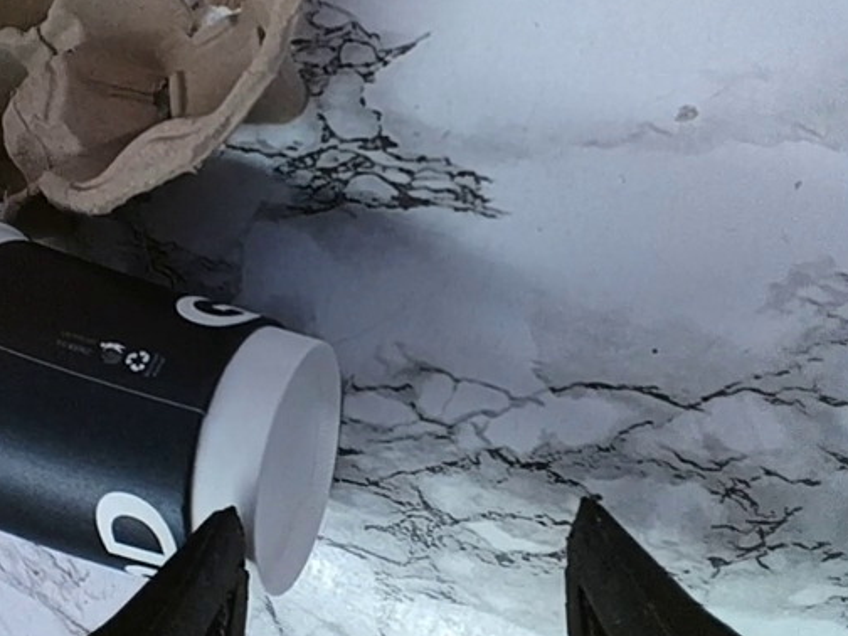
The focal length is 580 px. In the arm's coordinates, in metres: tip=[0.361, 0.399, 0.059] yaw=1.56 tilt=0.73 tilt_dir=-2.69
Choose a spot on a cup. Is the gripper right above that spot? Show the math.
Cup: pixel (74, 406)
Where the gripper would land: (474, 483)
Error right in the image ≈ -0.060 m
Error up in the image ≈ 0.021 m
Image right, in the arm's axes = (cos(yaw), sin(yaw)) = (cos(1.56), sin(1.56)) = (0.011, 1.000)
Image up, in the arm's axes = (-sin(yaw), cos(yaw)) = (-1.000, 0.011)
Move = error right · image right + error up · image up = -0.060 · (0.011, 1.000) + 0.021 · (-1.000, 0.011) = (-0.022, -0.060) m
New position = tip + move = (0.361, 0.399) + (-0.022, -0.060) = (0.339, 0.339) m
Distance to move = √((-0.022)² + (-0.060)²) = 0.064 m
Lined up (within 0.02 m)? 0.064 ≥ 0.02, so no
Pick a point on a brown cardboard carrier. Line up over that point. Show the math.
Brown cardboard carrier: pixel (157, 49)
Where the gripper would land: (474, 483)
Error right in the image ≈ -0.108 m
Error up in the image ≈ 0.140 m
Image right, in the arm's axes = (cos(yaw), sin(yaw)) = (cos(1.56), sin(1.56)) = (0.011, 1.000)
Image up, in the arm's axes = (-sin(yaw), cos(yaw)) = (-1.000, 0.011)
Move = error right · image right + error up · image up = -0.108 · (0.011, 1.000) + 0.140 · (-1.000, 0.011) = (-0.141, -0.106) m
New position = tip + move = (0.361, 0.399) + (-0.141, -0.106) = (0.220, 0.293) m
Distance to move = √((-0.141)² + (-0.106)²) = 0.176 m
Lined up to begin with (within 0.02 m)? 0.176 ≥ 0.02, so no
